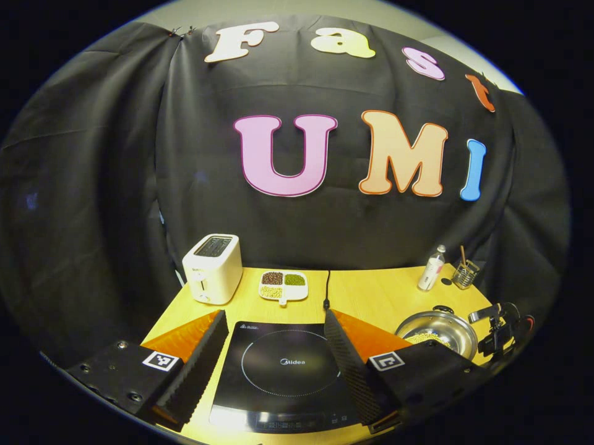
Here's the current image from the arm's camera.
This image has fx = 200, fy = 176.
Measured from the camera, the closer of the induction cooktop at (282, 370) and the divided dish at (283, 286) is the induction cooktop.
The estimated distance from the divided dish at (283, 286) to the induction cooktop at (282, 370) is 33.5 cm.
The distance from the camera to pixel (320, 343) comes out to 35.4 cm.
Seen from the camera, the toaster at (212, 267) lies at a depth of 46.3 cm.
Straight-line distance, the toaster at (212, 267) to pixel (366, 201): 51.3 cm.
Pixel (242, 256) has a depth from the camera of 72.1 cm.
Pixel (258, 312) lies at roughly 49.3 cm from the camera.
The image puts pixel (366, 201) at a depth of 61.3 cm.
